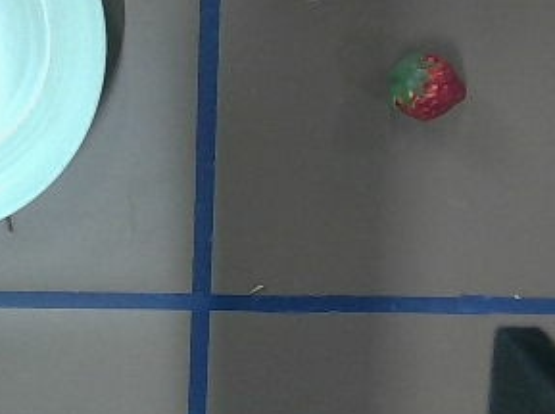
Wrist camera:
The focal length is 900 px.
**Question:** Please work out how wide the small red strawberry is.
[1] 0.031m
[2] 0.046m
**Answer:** 1

